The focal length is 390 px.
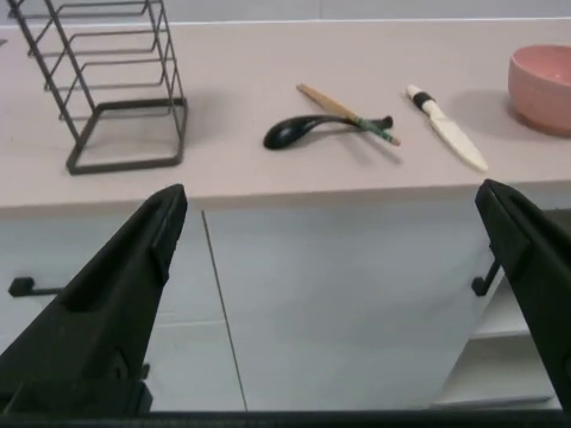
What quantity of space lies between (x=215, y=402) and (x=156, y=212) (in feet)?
2.392

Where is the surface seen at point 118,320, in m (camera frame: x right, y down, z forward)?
(-0.035, 0.022, 0.084)

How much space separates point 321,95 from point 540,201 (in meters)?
0.301

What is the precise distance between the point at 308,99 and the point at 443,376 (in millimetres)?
567

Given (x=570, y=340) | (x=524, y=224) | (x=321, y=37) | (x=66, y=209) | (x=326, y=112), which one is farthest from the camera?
(x=321, y=37)

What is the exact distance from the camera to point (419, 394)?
30.28 inches

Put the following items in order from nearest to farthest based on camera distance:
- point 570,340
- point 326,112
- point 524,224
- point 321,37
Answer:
1. point 570,340
2. point 524,224
3. point 326,112
4. point 321,37

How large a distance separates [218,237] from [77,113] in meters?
0.275

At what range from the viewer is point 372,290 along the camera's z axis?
523mm

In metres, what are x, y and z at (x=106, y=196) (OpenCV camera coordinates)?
(-0.178, -0.017, 0.400)

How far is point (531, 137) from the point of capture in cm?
46.6

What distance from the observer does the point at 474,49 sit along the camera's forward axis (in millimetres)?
719

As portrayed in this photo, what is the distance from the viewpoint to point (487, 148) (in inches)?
17.78

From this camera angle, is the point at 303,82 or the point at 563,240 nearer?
the point at 563,240

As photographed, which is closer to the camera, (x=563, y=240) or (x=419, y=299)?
(x=563, y=240)

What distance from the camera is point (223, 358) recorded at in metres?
0.626

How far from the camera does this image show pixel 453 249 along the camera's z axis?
1.556 feet

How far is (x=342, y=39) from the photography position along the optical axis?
2.533 feet

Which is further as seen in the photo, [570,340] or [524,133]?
[524,133]

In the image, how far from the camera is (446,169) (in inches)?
16.49

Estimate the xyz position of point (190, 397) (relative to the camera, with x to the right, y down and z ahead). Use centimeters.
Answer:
(-17.3, 33.7, 72.1)

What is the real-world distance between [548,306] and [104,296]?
4.13 inches

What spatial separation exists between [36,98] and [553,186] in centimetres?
68.4
